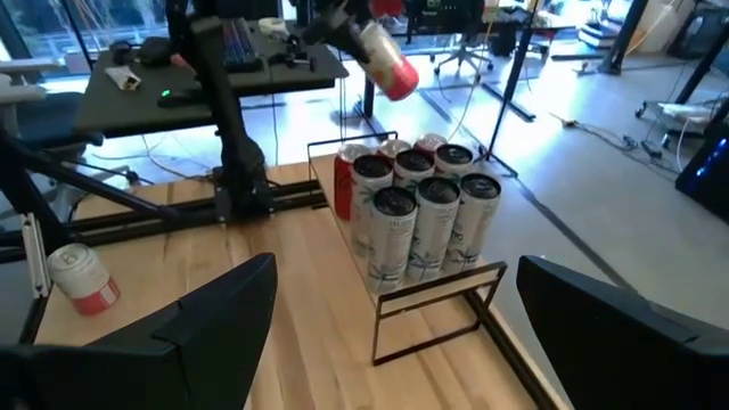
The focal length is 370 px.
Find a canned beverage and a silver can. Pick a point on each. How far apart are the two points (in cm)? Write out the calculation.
Canned beverage: at (480, 186), depth ≈ 48.6 cm
Silver can: at (414, 163), depth ≈ 51.8 cm
Gap in the image plane ≈ 9.0 cm
Depth gap = 51.8 − 48.6 = 3.2 cm
Straight-line distance = √(gap in the image plane² + depth gap²) = √(9.0² + 3.2²) = 9.6 cm
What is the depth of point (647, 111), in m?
3.344
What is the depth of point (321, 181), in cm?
72.5
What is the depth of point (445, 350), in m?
0.627
